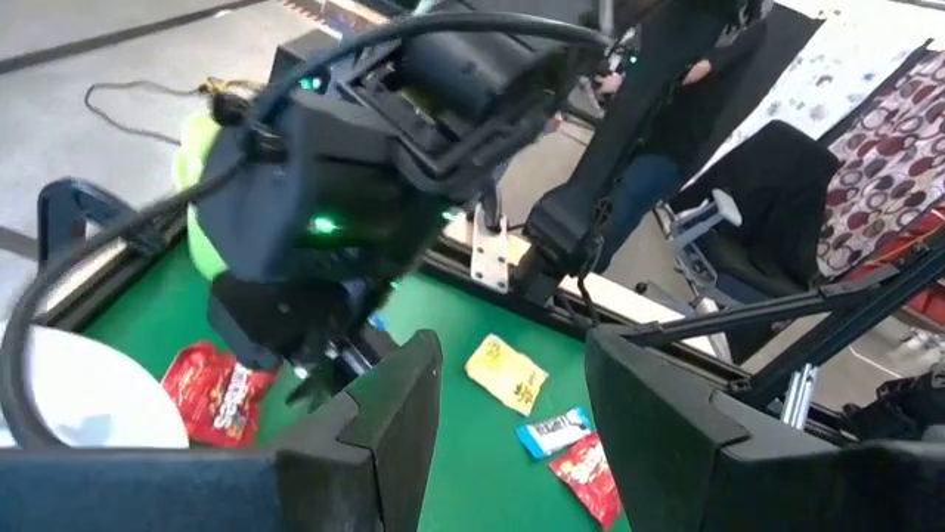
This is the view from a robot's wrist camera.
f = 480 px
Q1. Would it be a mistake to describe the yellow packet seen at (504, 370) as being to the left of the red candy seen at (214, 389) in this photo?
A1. yes

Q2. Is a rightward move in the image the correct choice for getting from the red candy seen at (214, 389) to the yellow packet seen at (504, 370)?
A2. yes

